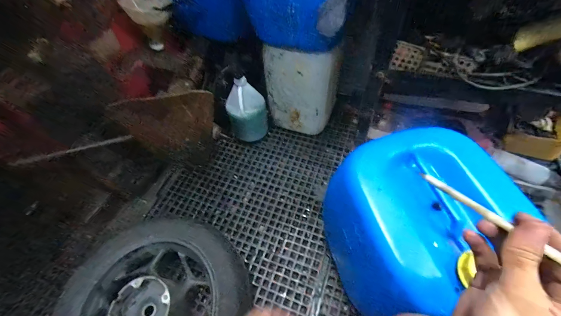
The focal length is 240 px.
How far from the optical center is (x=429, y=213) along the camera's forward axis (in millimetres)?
426

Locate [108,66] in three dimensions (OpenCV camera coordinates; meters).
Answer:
(-0.514, -0.273, 0.725)

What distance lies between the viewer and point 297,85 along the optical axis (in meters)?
0.795

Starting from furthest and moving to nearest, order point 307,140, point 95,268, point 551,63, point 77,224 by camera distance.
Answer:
point 307,140, point 77,224, point 95,268, point 551,63

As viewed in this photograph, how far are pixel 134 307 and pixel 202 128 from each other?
22.48 inches

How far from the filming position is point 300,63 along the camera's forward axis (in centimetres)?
73.3

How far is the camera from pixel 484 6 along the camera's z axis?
543 mm

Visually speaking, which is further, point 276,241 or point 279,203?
point 279,203

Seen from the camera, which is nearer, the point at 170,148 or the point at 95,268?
the point at 95,268

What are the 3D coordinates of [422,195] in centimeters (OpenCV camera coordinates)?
(26.0, 6.8, 44.3)

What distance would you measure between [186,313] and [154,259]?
17.7cm

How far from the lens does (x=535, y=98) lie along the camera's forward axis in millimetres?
811

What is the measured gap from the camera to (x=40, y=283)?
0.730 metres

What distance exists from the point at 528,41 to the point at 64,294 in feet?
4.080

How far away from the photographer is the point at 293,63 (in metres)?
0.746

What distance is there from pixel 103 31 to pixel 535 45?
1.067m

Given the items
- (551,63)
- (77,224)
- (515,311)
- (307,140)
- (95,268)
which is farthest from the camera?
(307,140)

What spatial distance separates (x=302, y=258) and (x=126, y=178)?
0.603 metres

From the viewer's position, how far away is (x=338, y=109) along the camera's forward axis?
101.0 cm

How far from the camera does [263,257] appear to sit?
761mm

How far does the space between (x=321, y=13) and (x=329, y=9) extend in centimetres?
2.0

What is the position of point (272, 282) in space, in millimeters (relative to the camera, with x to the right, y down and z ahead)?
(-24, 370, 721)

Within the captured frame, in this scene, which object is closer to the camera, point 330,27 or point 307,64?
point 330,27
